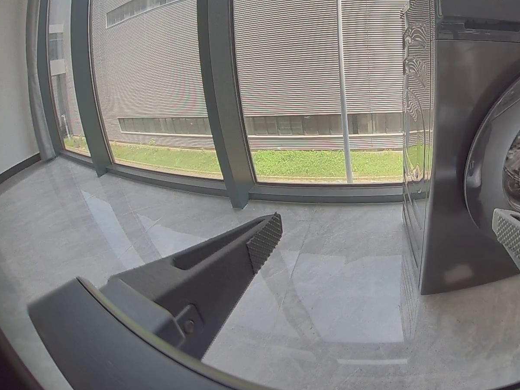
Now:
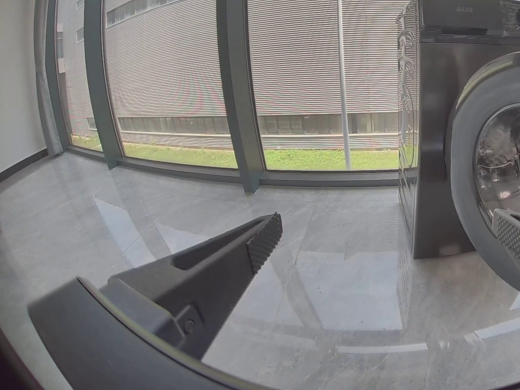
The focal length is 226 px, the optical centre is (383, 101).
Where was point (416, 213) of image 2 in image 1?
[426, 249]
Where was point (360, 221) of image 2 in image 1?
[360, 245]
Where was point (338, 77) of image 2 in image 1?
[338, 77]
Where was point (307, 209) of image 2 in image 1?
[300, 229]
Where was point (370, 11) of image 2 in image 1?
[370, 5]
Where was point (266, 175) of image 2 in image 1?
[256, 188]
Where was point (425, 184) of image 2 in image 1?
[439, 218]
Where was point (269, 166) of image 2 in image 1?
[260, 178]
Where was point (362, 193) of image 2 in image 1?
[361, 211]
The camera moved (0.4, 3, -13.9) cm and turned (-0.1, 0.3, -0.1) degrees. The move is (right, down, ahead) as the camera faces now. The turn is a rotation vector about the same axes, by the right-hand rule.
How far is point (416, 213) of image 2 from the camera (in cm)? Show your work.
Same point in image 1: (426, 249)
Lens distortion: too large to triangulate
Estimated depth ≈ 64.6 cm
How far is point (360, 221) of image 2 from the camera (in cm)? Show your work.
Same point in image 1: (360, 245)
Lens distortion: too large to triangulate
Estimated depth ≈ 93.6 cm
